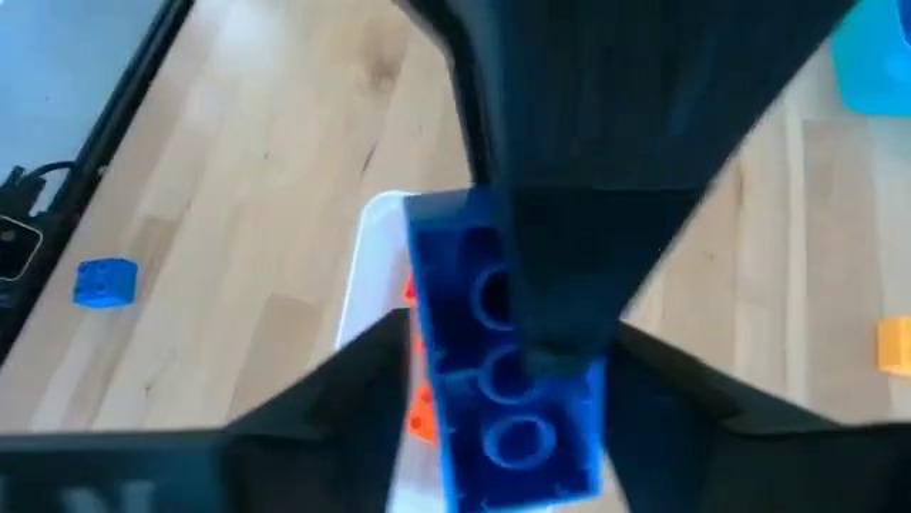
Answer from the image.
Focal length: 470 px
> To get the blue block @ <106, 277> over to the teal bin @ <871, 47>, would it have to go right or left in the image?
Right.
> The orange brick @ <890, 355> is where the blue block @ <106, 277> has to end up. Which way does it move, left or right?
Right.
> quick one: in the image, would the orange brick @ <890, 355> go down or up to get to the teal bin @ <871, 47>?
Up.
